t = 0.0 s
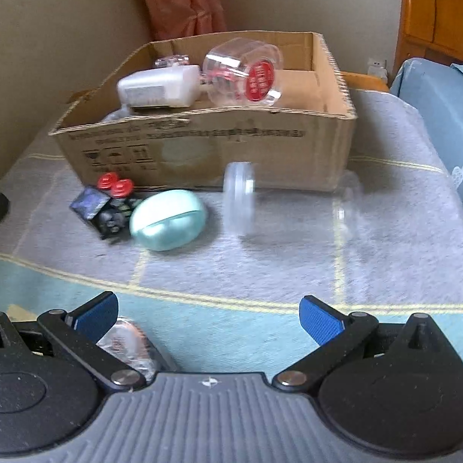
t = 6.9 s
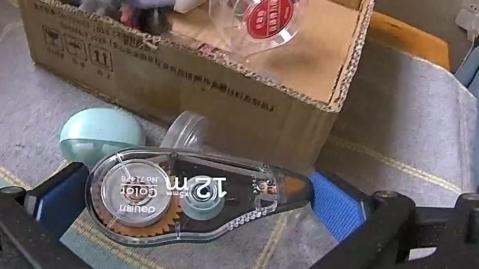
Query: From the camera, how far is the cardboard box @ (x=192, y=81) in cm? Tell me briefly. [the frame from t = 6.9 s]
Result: About 24.6 centimetres from the camera.
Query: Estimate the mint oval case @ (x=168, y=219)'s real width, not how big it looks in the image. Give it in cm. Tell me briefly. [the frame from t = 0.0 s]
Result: Best guess: 6.1 centimetres.
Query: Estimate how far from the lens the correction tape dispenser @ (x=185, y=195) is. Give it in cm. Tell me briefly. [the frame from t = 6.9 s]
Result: That's 12.8 centimetres.
